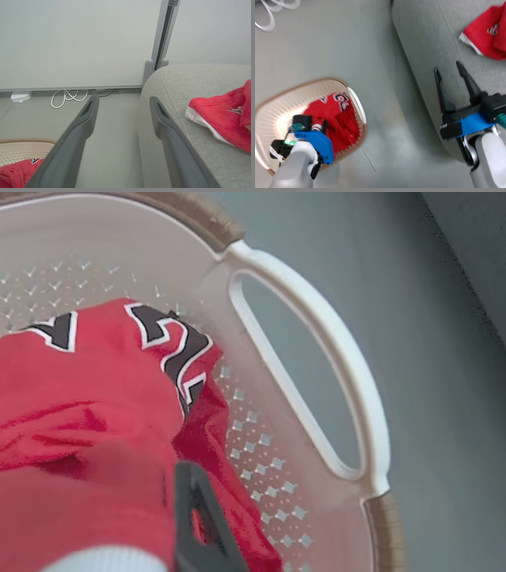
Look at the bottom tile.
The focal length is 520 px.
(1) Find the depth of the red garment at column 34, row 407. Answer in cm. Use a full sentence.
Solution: Along the camera's viewing axis, the red garment at column 34, row 407 is 13.2cm out.
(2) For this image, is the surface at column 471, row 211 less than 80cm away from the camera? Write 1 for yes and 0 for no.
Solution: 1
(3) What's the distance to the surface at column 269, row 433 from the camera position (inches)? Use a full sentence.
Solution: The distance between the lens and the surface at column 269, row 433 is 8.7in.
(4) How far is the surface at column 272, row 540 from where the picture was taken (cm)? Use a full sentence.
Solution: In camera coordinates, the surface at column 272, row 540 has a depth of 23.4cm.
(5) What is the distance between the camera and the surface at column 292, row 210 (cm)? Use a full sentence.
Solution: In this image, the depth of the surface at column 292, row 210 is roughly 43.9cm.
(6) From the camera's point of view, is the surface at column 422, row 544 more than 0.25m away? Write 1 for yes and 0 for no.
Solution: 1
